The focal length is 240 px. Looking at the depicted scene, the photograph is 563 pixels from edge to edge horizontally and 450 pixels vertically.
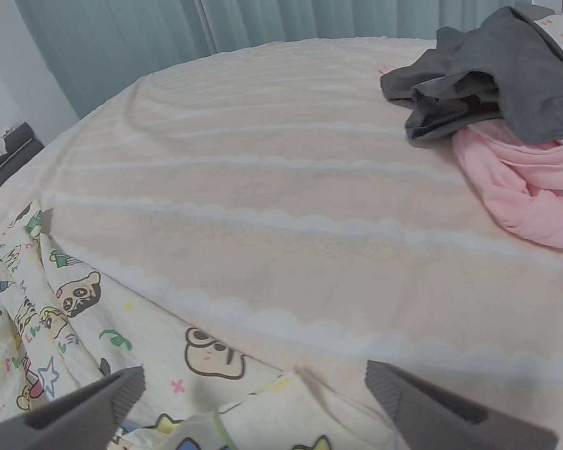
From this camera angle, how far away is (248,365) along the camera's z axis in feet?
0.366

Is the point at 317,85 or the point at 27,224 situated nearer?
the point at 27,224

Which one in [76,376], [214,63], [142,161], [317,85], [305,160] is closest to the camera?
[76,376]

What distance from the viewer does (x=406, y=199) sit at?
6.99 inches

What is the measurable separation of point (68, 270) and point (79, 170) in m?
0.307

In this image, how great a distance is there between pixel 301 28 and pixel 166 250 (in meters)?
1.388

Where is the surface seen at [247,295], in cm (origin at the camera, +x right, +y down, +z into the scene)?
(-2.0, 4.2, 14.1)

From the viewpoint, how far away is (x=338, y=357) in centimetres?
11.0

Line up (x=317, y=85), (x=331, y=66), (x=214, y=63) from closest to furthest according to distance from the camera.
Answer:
(x=317, y=85)
(x=331, y=66)
(x=214, y=63)

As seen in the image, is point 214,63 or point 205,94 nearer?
point 205,94

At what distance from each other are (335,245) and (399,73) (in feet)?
0.972

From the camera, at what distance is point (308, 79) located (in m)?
0.433

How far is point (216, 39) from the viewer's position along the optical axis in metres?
1.184

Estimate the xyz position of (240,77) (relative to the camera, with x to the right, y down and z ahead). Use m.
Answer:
(-0.090, -0.359, 0.539)

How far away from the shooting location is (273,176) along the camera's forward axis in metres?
0.221

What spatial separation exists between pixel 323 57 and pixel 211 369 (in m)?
0.707

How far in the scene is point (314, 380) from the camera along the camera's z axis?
0.103 metres

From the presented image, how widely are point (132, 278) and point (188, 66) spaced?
109.1 centimetres

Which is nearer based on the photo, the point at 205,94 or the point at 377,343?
the point at 377,343

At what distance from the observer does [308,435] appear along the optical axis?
8.3cm

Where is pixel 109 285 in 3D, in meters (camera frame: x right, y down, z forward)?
(-0.126, 0.044, 0.148)

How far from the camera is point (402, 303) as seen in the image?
0.124 m

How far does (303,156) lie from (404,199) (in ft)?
0.344
